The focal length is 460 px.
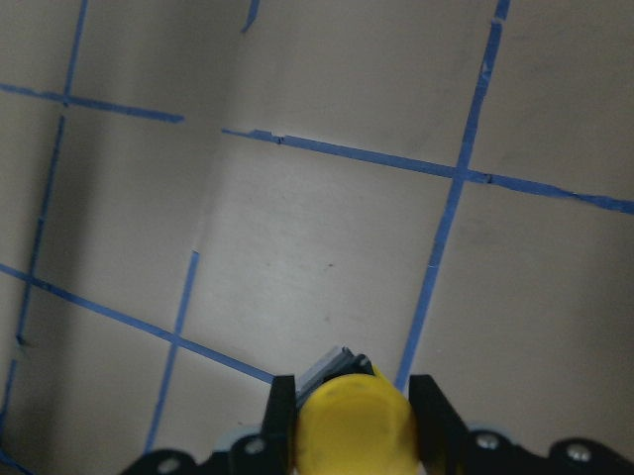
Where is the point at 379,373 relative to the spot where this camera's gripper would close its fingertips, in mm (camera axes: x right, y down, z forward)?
(13, -2, 30)

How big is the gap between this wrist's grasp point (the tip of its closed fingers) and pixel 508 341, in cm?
27.6

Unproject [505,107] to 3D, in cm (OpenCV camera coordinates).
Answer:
(15.7, -11.0, 38.5)

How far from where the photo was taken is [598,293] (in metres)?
0.36

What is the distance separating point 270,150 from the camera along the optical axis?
0.47 m

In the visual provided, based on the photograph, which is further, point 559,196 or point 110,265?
point 110,265

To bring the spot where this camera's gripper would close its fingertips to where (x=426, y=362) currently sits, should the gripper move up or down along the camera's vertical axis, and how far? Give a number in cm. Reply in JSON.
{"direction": "down", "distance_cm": 5.4}

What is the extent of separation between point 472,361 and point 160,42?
46.7 centimetres

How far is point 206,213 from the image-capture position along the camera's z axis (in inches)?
19.67

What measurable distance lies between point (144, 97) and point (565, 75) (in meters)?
0.43

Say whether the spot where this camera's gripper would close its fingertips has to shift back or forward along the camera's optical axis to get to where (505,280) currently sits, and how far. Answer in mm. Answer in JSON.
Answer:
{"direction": "forward", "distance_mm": 229}

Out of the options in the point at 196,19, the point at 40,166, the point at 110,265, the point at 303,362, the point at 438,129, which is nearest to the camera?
the point at 438,129

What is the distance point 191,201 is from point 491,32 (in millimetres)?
337

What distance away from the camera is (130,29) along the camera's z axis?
533 mm

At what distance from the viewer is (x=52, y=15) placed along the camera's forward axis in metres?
0.58

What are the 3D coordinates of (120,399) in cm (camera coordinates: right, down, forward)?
(-23.8, 19.3, 55.2)

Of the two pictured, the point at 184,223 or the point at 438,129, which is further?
the point at 184,223

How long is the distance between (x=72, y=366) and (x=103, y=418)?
76 millimetres

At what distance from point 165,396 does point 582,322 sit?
1.416 ft

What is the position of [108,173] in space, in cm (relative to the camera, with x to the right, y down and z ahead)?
(-25.1, -7.8, 55.1)

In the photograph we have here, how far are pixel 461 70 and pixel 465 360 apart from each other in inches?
9.96

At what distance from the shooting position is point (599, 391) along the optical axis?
366 mm

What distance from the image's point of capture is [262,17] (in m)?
0.47

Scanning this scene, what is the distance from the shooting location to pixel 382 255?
42.9 cm

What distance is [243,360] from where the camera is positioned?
48.7 centimetres

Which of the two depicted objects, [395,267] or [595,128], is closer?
[595,128]

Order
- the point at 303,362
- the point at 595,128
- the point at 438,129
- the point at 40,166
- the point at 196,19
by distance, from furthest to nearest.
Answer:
the point at 40,166, the point at 196,19, the point at 303,362, the point at 438,129, the point at 595,128
